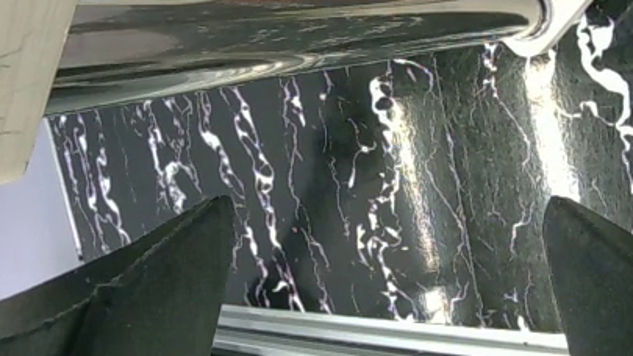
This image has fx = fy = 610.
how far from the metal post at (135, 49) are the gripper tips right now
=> 2.7 in
